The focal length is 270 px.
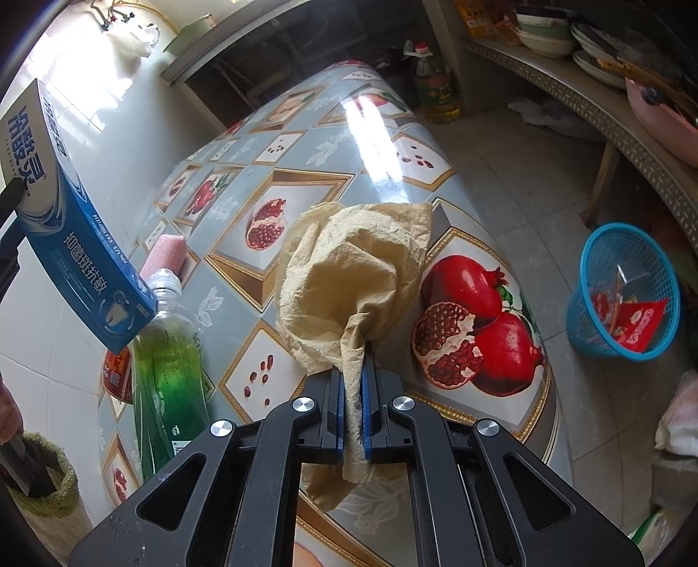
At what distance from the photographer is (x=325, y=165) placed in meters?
0.230

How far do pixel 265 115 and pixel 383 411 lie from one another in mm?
515

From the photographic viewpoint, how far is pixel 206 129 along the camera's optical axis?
828 millimetres

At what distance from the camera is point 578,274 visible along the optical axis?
47.5 cm

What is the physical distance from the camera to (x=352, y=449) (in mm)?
76

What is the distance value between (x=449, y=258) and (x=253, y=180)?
0.813 feet

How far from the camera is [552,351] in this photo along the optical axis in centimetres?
44.6

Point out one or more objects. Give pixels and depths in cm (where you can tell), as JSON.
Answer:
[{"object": "blue basket", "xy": [624, 287]}, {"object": "red wrapper", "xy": [638, 322]}, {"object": "kitchen table", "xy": [305, 182], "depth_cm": 23.1}, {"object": "green bottle", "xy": [168, 370], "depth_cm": 14.8}]

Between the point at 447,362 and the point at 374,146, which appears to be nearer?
the point at 447,362

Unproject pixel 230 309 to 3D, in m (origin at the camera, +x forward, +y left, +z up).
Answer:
(0.202, 0.103, -0.019)

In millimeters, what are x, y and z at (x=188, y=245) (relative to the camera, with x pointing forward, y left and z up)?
(289, 214, 52)

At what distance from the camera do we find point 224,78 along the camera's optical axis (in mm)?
935

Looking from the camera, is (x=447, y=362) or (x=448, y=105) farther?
(x=448, y=105)

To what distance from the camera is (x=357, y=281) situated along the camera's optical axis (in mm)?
104

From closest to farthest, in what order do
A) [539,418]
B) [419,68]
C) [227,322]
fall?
[539,418] < [227,322] < [419,68]

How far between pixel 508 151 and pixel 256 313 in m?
0.876

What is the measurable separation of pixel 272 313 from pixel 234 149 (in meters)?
0.351

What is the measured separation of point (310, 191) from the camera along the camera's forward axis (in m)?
0.221
